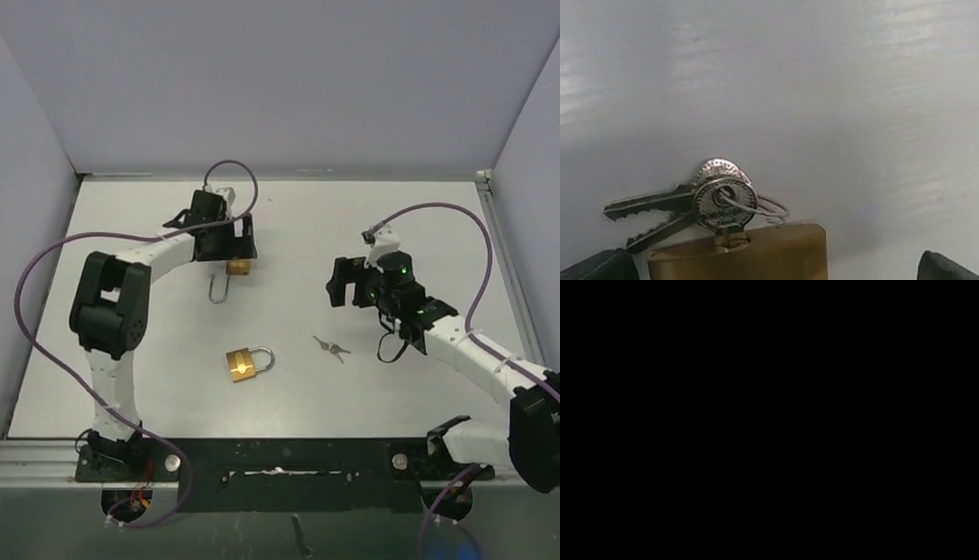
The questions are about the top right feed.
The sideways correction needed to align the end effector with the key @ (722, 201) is 0.6 inches left.
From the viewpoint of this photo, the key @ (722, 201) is 5.9 inches away.
